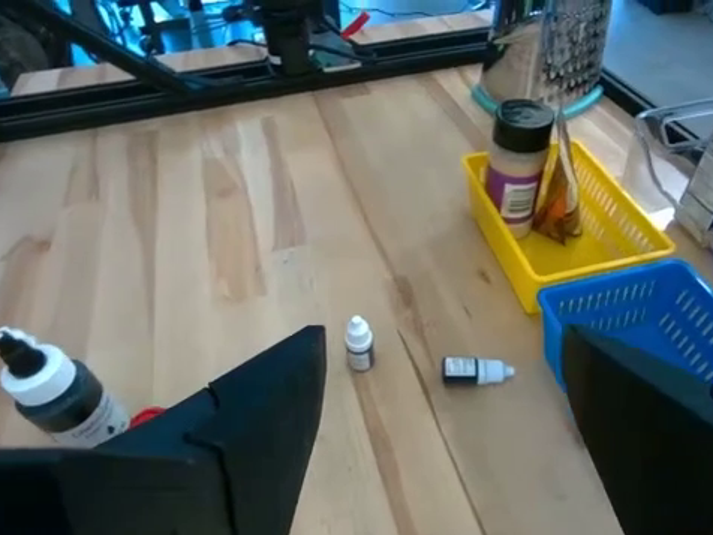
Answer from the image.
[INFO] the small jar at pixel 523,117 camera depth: 37 cm
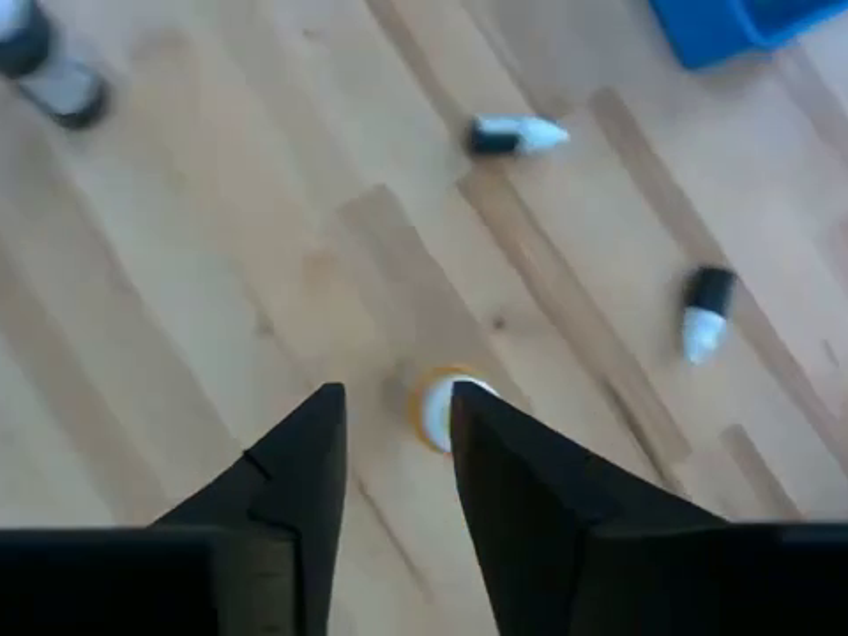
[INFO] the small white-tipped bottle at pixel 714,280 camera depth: 28 cm
